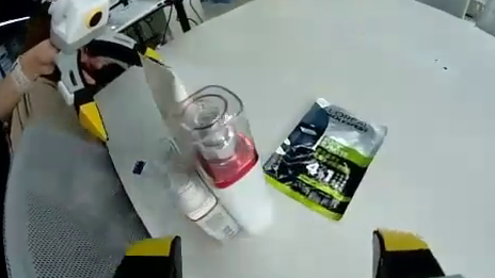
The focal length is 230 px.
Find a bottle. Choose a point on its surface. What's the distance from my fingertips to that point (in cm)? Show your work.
Where the fingertips would meet: at (296, 227), depth ~ 12.8 cm
Bottle: at (213, 120), depth ~ 11.1 cm
Forward = object depth - fingertip depth = 11.1 - 12.8 = -1.7 cm
Right of the fingertips ~ -4.4 cm
Down from the fingertips ~ -6.3 cm
Straight-line distance = sqrt(forward**2 + right**2 + down**2) = sqrt((-1.7)**2 + (-4.4)**2 + (-6.3)**2) = 7.9 cm
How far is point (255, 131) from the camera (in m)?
0.322
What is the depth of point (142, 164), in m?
0.303
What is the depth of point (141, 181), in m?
0.283
